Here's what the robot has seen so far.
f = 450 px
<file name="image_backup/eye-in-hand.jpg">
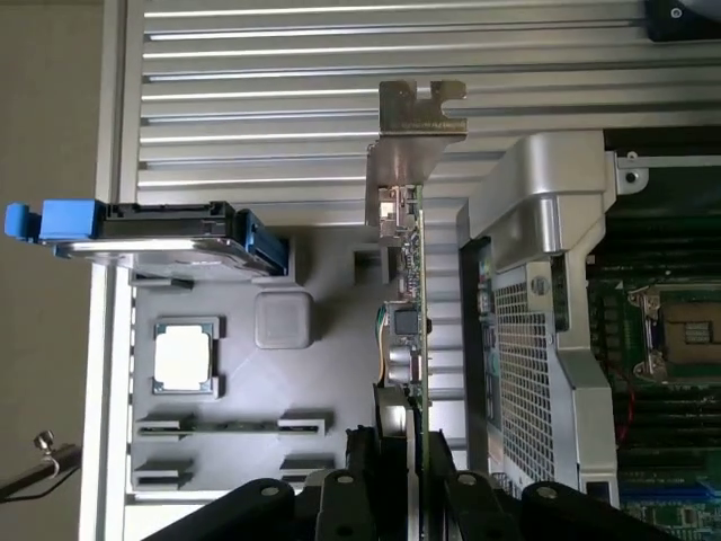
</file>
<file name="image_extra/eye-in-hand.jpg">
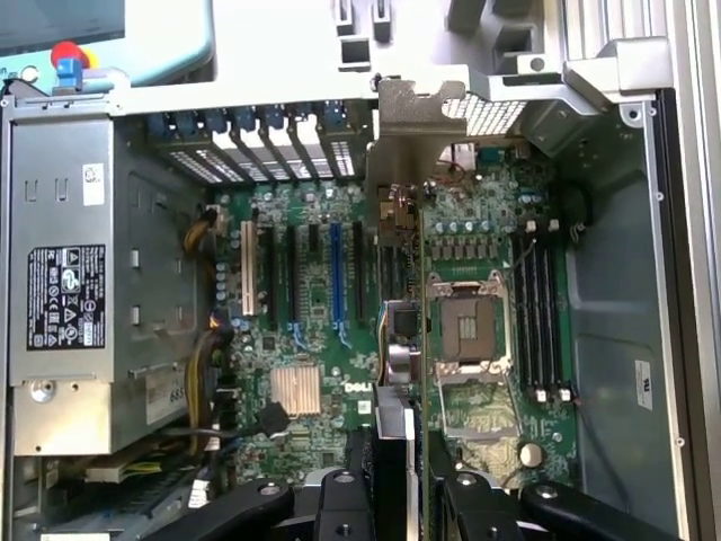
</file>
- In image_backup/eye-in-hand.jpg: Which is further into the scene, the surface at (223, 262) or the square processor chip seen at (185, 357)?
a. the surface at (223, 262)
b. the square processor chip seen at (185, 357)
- b.
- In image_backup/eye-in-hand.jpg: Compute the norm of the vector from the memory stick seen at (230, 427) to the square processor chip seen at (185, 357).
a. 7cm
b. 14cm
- a.
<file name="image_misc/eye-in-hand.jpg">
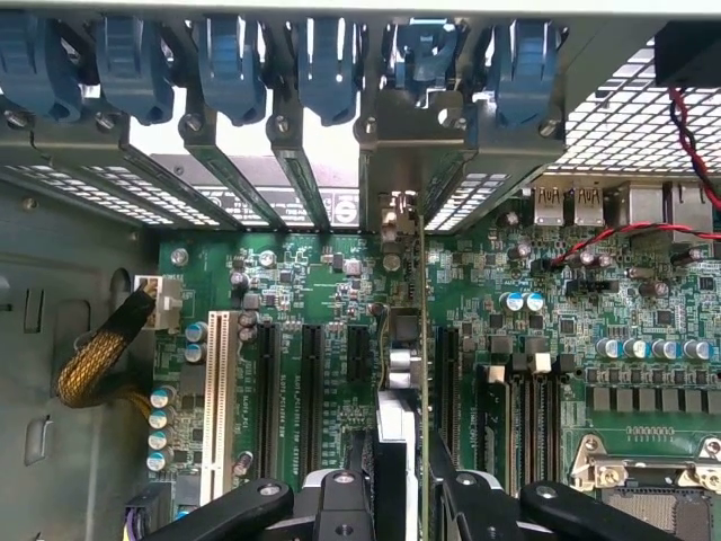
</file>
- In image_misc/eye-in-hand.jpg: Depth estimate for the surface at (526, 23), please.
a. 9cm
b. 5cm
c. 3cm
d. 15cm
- a.
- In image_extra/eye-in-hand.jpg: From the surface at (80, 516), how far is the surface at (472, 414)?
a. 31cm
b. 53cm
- a.
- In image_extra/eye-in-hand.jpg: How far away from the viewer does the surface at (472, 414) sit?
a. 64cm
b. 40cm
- b.
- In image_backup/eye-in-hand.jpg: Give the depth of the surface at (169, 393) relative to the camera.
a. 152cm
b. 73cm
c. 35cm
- c.
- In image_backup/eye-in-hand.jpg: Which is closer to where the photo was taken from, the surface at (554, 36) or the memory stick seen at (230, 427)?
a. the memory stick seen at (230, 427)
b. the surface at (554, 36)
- a.
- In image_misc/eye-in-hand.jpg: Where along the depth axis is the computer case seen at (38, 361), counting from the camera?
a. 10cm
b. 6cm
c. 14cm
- c.
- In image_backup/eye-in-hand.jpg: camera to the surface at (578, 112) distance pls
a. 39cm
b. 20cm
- a.
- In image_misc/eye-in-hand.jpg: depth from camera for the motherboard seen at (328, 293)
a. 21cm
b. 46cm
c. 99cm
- a.
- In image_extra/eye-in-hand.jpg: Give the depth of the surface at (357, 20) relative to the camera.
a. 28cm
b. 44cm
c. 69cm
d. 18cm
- b.
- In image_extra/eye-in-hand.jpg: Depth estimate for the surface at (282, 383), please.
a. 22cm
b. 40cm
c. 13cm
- b.
